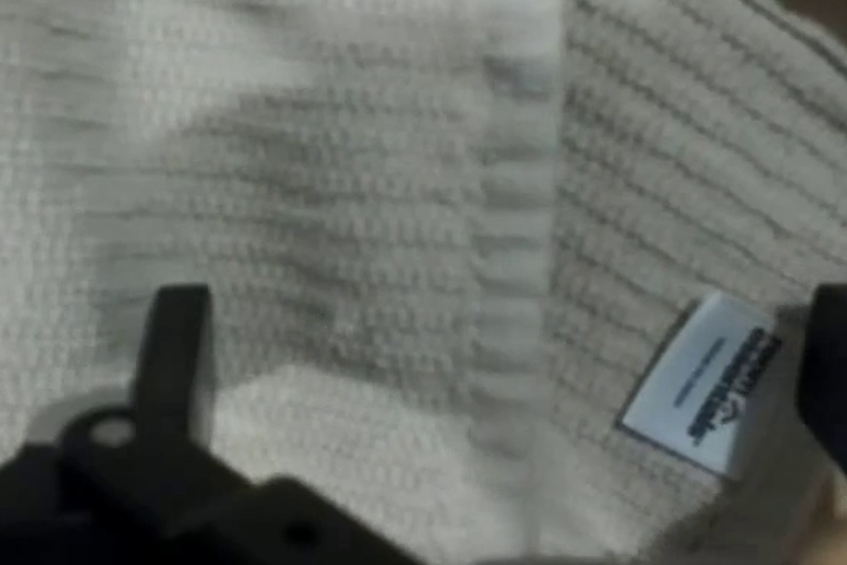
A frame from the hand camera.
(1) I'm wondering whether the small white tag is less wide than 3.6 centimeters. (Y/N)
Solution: Y.
